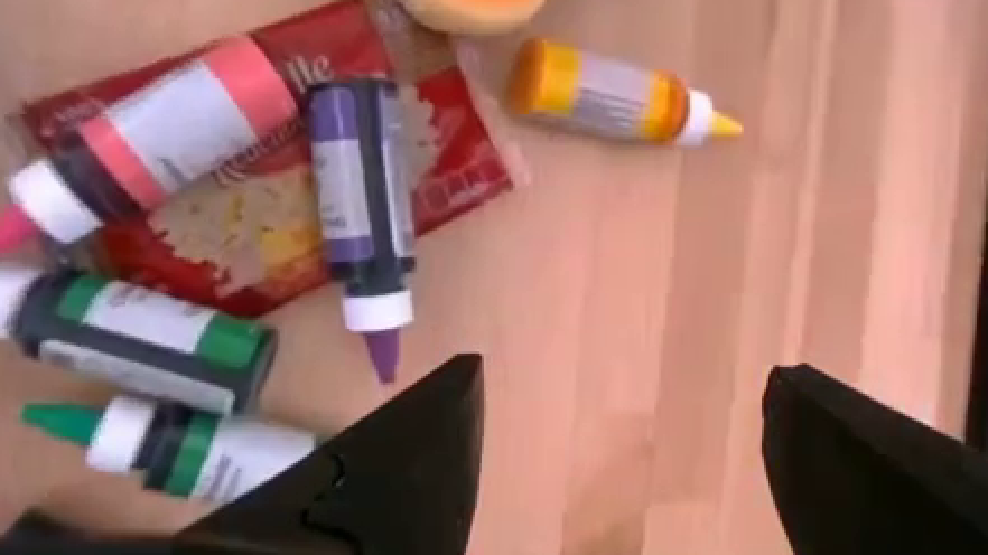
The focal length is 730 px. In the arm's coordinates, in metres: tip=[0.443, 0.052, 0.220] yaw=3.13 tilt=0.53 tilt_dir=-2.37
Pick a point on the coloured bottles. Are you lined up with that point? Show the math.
Coloured bottles: at (142, 332)
Going straight down, the gripper lands at: (399, 311)
Gap right in the picture: about -0.089 m
Gap up in the picture: about -0.006 m
Picture right, in the arm's axes = (cos(yaw), sin(yaw)) = (cos(3.13), sin(3.13)) = (-1.000, 0.012)
Picture up, in the arm's axes = (-sin(yaw), cos(yaw)) = (-0.012, -1.000)
Move = gap right * picture right + gap up * picture up = -0.089 * (-1.000, 0.012) + (-0.006) * (-0.012, -1.000) = (0.089, 0.005) m
Target = tip + move = (0.443, 0.052) + (0.089, 0.005) = (0.532, 0.057) m
Distance to move = sqrt(0.089^2 + 0.005^2) = 0.089 m
Lined up (within 0.02 m)? 0.089 >= 0.02, so no
